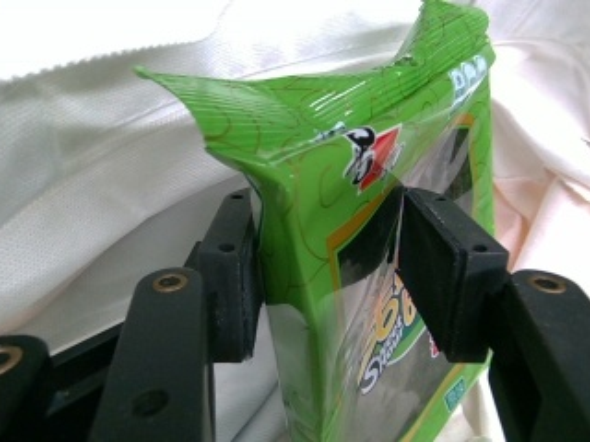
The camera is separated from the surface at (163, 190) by 5 inches.
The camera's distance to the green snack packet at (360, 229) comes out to 3 inches.
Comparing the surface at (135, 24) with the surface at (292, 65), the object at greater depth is the surface at (292, 65).
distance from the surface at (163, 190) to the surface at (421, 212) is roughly 3 inches
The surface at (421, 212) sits 3 inches from the camera.
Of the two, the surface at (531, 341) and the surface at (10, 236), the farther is the surface at (10, 236).
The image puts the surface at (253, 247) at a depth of 3 inches.
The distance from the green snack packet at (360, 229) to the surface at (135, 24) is 2 inches.
